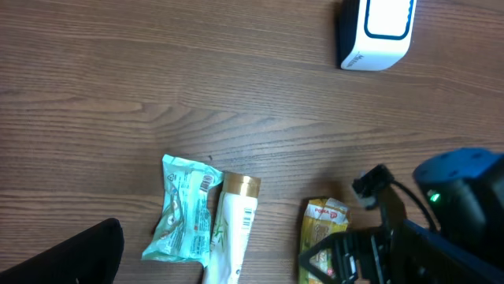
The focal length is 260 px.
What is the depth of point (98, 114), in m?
0.33
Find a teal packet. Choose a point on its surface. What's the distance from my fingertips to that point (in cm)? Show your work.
Where the fingertips would meet: at (250, 233), depth ≈ 9.5 cm
Teal packet: at (179, 244), depth ≈ 30.4 cm
Forward = object depth - fingertip depth = 30.4 - 9.5 = 20.9 cm
Right of the fingertips ≈ -8.8 cm
Down from the fingertips ≈ 8.8 cm
Straight-line distance = √(forward² + right² + down²) = √(20.9² + (-8.8)² + 8.8²) = 24.3 cm
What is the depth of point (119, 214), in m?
0.32
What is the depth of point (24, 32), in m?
0.32
